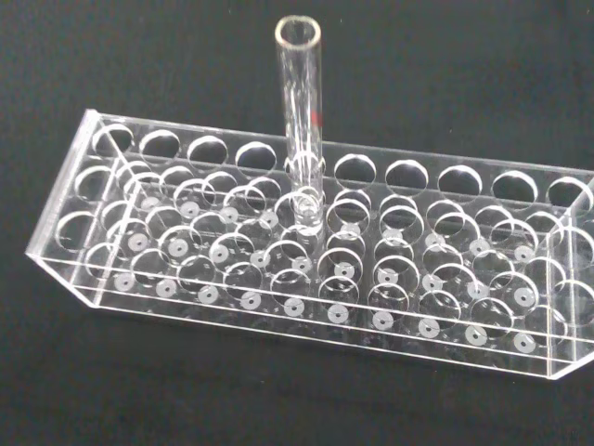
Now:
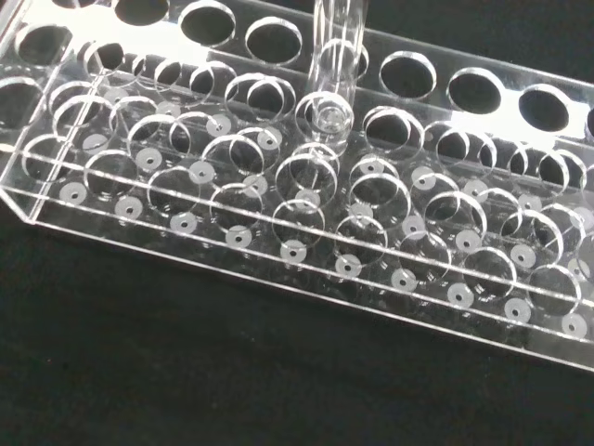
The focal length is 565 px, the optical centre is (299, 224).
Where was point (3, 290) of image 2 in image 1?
[79, 361]
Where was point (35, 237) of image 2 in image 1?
[99, 317]
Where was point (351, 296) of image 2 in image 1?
[343, 338]
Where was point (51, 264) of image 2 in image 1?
[113, 337]
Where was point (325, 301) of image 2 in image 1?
[323, 343]
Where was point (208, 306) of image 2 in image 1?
[233, 357]
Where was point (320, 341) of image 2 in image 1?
[322, 376]
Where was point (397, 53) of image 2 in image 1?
[347, 156]
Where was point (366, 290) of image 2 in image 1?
[353, 332]
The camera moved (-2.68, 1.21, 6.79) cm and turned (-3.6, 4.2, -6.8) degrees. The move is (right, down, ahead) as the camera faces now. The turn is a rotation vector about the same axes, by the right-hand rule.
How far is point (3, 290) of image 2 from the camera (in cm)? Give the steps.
Same point in image 1: (79, 361)
Lens distortion: small
Corrected for the turn = (79, 361) rotated by (3.6, -4.2, 6.8) degrees = (20, 298)
Shift in x = 20 - 3 = 17 px
Pixels from centre = 20 - 299 = -279 px
Depth = (focal length * move right - pixels from centre * move ahead) / shift = (565 * (-2.68) - (-279) * 6.79) / 17 = (-1514.2 - (-1894.41)) / 17 = 380.21 / 17 = 22.4 cm
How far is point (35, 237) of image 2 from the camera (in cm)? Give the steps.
Same point in image 1: (99, 317)
Lens distortion: small
Corrected for the turn = (99, 317) rotated by (3.6, -4.2, 6.8) degrees = (45, 256)
Shift in y = 256 - 237 = 19 px
Pixels from centre = 256 - 224 = 32 px
Depth = (focal length * move down - pixels from centre * move ahead) / shift = (565 * 1.21 - 32 * 6.79) / 19 = (683.65 - 217.28) / 19 = 466.37 / 19 = 24.5 cm
